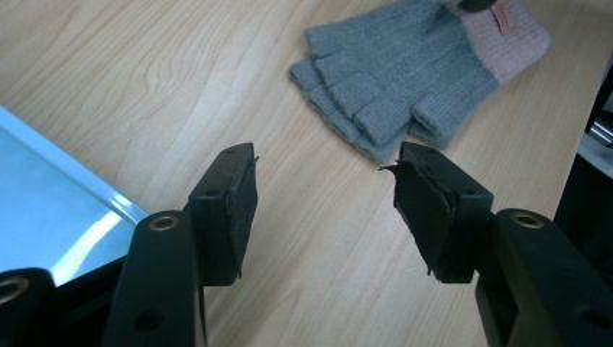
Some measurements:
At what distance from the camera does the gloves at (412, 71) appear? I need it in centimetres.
22
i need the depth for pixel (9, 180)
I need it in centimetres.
17
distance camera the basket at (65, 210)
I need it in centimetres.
17
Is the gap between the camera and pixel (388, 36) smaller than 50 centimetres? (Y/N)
Y
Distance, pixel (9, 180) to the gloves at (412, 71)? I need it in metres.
0.26
